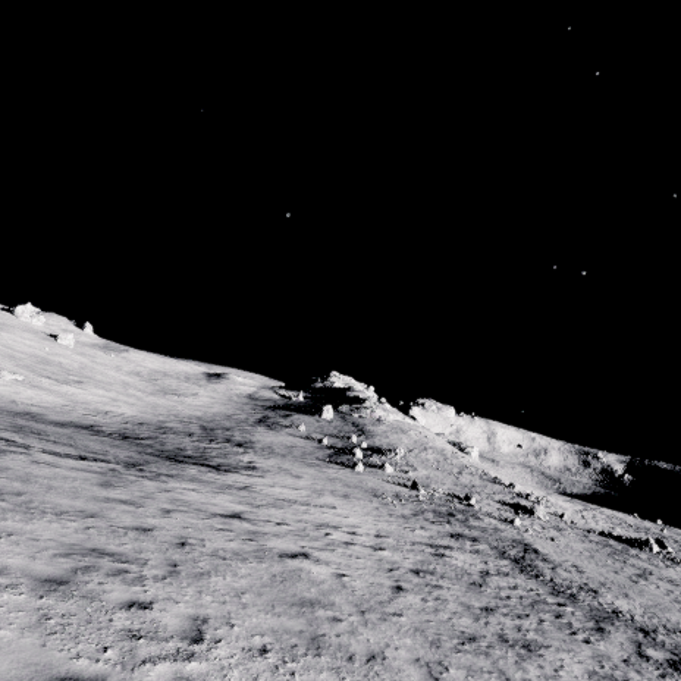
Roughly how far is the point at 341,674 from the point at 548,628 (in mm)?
9858

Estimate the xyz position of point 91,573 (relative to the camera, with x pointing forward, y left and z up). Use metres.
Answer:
(7.37, 3.97, -3.73)

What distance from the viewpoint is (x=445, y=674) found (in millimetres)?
8391

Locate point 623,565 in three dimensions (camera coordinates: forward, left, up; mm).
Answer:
(34947, -20359, -16397)

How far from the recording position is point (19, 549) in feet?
23.6

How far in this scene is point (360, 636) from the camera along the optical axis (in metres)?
8.79

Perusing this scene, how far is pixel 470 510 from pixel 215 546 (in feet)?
120

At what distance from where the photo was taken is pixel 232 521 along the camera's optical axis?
1436cm

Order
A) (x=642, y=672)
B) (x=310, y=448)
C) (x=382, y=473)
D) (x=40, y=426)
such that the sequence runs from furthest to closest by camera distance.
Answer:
(x=310, y=448), (x=382, y=473), (x=40, y=426), (x=642, y=672)

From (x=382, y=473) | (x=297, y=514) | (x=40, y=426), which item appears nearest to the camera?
(x=297, y=514)

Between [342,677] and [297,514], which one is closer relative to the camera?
[342,677]

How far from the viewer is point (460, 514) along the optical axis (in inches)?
1500

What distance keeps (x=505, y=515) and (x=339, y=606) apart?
41213 millimetres

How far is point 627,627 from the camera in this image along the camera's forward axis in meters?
17.4

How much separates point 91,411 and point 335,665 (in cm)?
4172

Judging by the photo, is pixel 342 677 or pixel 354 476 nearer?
pixel 342 677

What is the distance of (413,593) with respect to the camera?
13130 millimetres

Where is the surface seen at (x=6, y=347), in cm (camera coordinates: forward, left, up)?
(5863, 4290, -105)

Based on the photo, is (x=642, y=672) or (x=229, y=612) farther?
(x=642, y=672)

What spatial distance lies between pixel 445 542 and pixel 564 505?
176 feet

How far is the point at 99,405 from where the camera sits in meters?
47.3

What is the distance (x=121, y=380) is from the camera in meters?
76.8

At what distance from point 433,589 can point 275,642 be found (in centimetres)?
847
